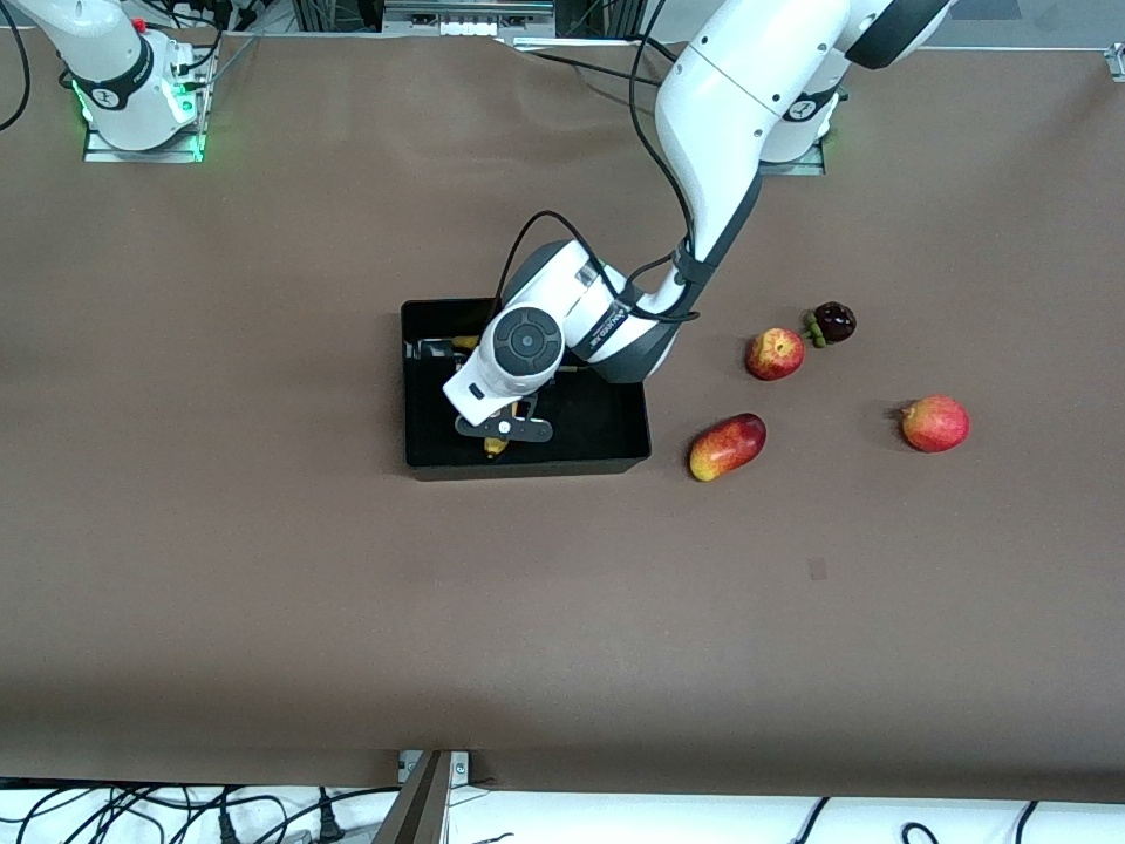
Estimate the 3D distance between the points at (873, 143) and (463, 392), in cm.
88.0
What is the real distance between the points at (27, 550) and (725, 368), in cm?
102.9
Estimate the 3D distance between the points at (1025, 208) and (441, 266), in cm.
94.9
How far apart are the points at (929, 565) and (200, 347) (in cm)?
108.2
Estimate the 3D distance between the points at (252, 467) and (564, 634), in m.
0.49
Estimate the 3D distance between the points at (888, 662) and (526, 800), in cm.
51.0
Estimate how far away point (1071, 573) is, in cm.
104.4
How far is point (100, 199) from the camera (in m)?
1.23
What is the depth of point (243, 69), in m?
1.32
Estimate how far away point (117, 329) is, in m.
1.16
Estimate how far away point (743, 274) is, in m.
1.19
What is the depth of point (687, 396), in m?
1.12
